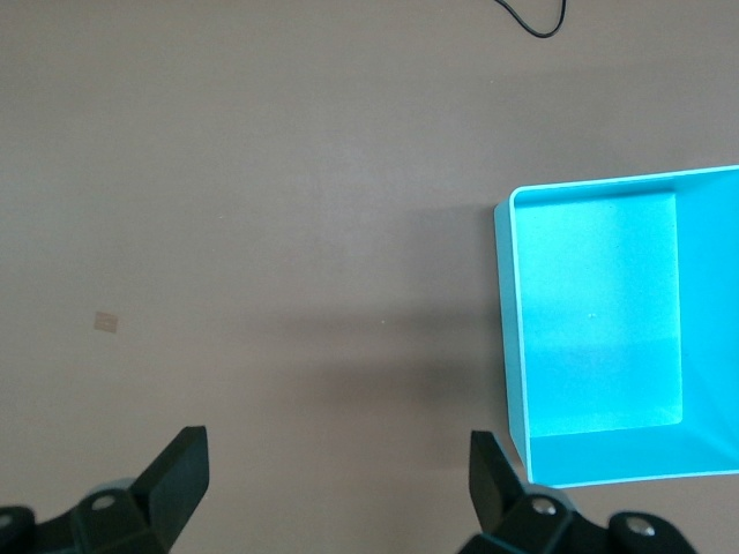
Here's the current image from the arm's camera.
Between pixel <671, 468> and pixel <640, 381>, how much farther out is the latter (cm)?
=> About 8 cm further away.
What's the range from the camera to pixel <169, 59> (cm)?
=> I'd say 54 cm.
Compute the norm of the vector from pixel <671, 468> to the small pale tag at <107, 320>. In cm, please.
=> I'd say 68 cm.
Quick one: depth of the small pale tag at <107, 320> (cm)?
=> Looks like 57 cm.
